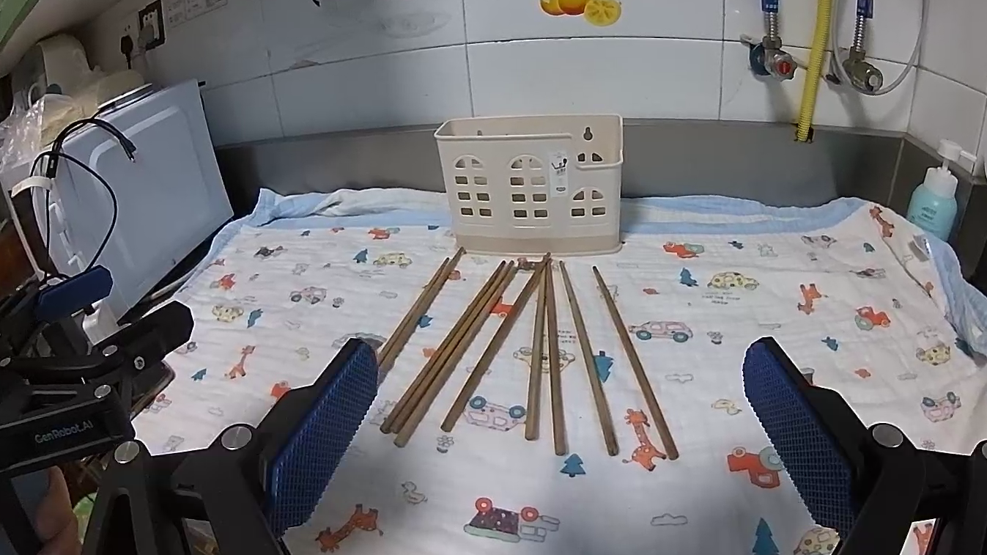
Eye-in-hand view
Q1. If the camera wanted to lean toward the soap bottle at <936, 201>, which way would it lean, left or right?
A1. Right

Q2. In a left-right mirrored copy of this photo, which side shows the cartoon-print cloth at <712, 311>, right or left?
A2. Left

